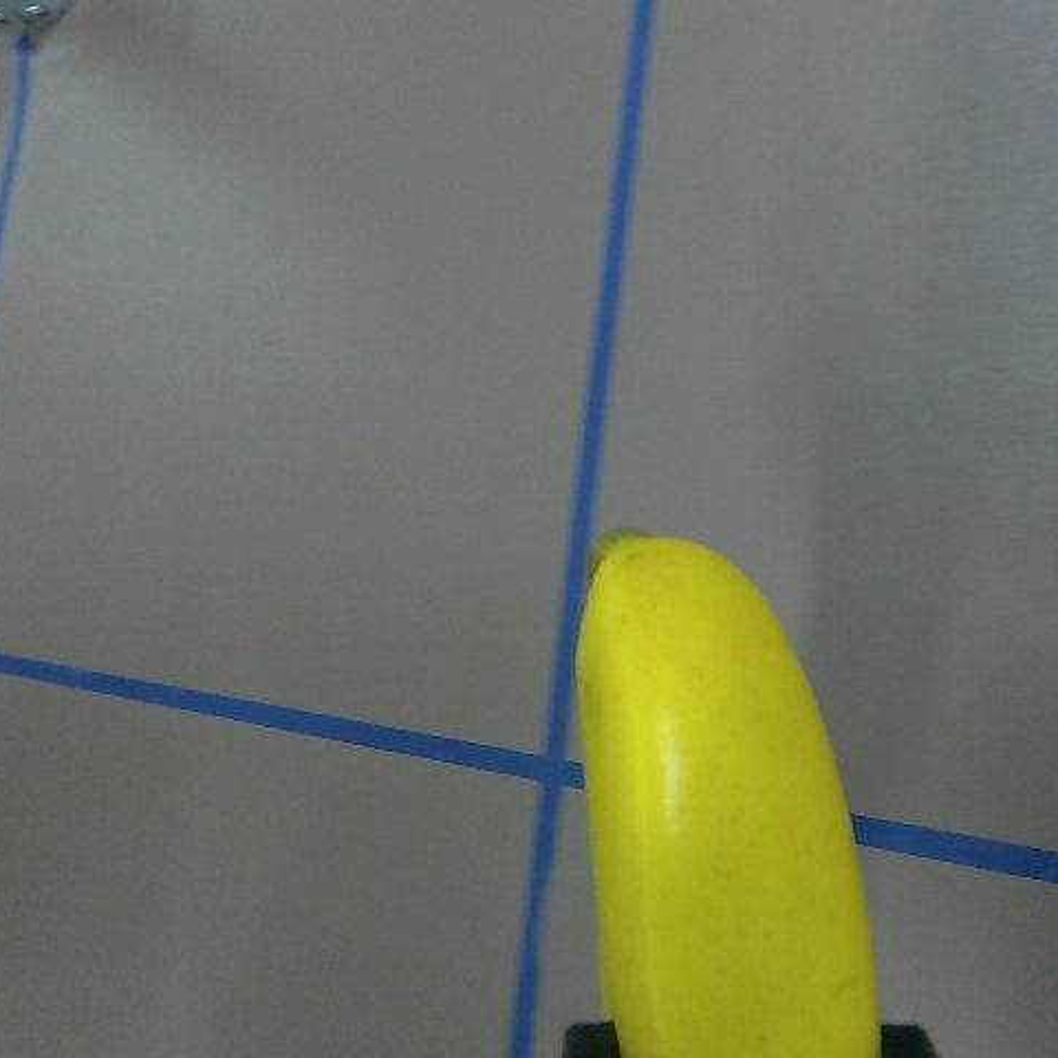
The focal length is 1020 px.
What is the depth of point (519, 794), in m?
0.403
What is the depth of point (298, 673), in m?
0.454
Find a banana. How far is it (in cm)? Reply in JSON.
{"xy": [732, 904], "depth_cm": 14.3}
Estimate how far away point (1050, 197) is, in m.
0.360
